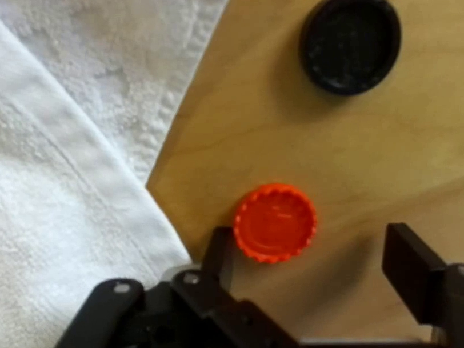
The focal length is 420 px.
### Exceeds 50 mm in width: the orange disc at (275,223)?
No.

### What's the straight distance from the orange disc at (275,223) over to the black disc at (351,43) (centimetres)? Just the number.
6.7

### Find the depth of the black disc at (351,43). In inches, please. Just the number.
5.1

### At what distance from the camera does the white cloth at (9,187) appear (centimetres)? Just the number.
12.8

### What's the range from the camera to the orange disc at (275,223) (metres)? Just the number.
0.156

